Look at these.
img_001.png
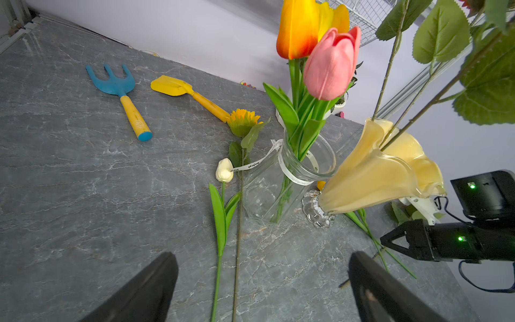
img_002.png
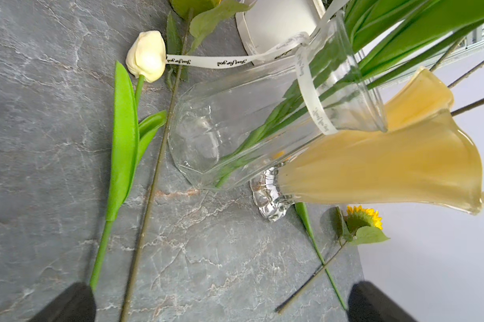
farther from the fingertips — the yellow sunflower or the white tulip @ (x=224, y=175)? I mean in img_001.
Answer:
the yellow sunflower
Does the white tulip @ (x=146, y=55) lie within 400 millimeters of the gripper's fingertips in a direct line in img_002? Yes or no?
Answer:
yes
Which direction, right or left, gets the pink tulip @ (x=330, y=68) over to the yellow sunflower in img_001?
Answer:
left
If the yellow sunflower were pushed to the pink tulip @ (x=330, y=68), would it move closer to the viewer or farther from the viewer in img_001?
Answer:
closer
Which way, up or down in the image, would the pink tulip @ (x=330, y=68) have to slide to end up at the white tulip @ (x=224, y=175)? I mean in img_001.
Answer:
down
